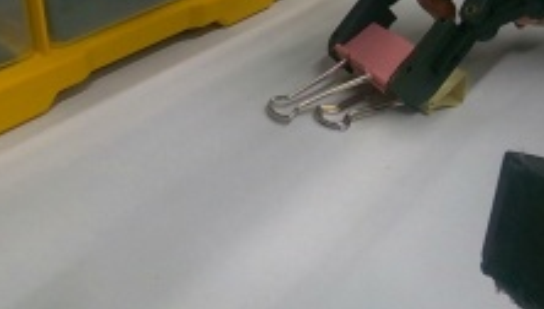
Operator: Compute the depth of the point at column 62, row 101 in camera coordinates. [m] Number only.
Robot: 0.262
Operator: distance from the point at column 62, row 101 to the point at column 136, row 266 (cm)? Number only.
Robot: 11.7
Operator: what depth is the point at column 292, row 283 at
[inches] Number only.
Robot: 7.6
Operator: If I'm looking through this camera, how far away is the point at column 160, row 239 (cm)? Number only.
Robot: 19.9
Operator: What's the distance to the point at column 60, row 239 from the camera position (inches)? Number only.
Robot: 7.6
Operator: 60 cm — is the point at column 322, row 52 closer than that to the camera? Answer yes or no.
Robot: Yes.
